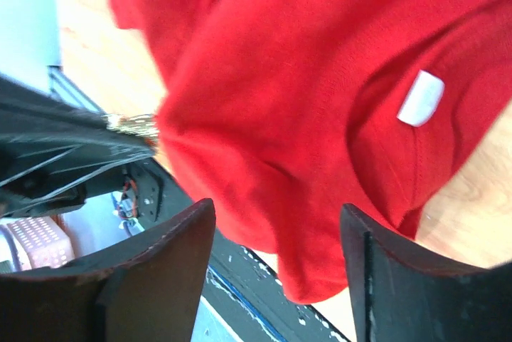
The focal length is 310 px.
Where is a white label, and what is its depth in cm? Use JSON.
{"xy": [422, 100], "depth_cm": 15.4}
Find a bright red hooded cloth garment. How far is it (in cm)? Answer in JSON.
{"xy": [290, 74], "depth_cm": 17.0}
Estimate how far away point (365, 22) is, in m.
0.161
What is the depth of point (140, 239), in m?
0.094
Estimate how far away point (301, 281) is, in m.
0.188
